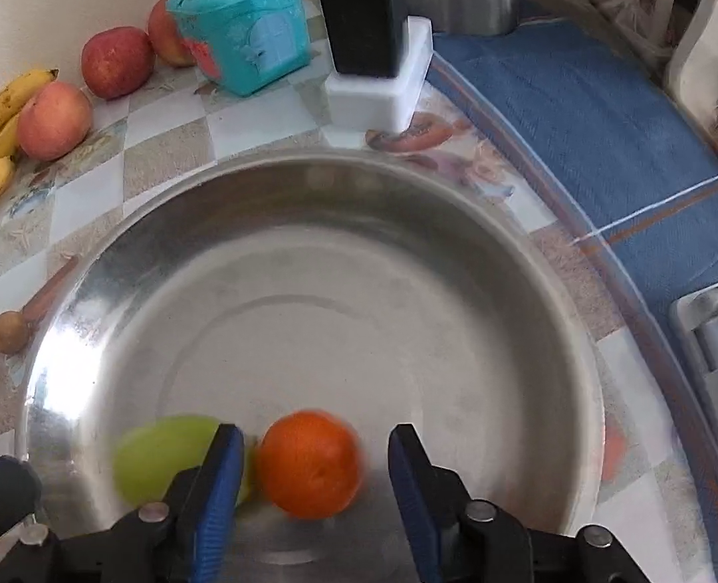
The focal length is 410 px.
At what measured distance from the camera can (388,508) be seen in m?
0.135

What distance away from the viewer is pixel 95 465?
144mm

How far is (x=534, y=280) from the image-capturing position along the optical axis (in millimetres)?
140

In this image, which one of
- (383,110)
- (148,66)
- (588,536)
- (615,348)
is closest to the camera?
(588,536)

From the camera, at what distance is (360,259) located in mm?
184

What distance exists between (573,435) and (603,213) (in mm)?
132

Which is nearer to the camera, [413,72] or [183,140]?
[413,72]

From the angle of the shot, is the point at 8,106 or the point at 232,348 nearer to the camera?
the point at 232,348

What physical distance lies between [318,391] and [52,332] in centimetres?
12.8

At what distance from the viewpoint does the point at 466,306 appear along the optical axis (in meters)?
0.165

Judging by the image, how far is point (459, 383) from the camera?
15.5 centimetres

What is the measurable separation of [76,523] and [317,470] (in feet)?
0.375

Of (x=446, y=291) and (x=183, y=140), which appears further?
(x=183, y=140)

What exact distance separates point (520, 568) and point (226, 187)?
0.185 m

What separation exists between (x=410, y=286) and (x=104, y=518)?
17.2 centimetres

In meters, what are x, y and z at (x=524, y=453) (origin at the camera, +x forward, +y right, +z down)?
(0.131, 0.062, 0.057)

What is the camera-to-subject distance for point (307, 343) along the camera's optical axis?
170mm

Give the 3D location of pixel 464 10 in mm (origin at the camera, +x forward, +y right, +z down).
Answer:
(280, 96, -240)

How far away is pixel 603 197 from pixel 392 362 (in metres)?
0.153

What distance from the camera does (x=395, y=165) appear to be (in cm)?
17.1

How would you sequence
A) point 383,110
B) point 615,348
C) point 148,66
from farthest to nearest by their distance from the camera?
point 148,66 > point 383,110 > point 615,348

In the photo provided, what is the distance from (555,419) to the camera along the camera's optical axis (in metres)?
0.124

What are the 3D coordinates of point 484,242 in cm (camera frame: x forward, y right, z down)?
(15.6, 5.0, -2.0)
